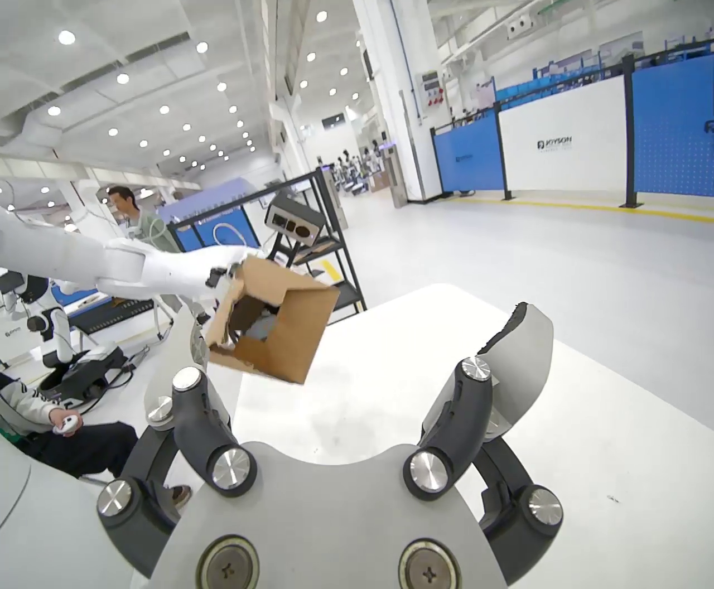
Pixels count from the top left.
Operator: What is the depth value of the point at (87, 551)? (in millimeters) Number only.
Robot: 294
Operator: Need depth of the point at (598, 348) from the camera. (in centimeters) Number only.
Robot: 114.2
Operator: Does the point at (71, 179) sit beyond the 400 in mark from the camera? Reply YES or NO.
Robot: NO
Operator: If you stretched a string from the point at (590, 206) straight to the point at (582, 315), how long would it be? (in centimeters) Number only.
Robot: 178.2
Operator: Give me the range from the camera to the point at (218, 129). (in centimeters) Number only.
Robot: 531.5
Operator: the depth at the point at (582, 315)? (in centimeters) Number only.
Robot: 133.4
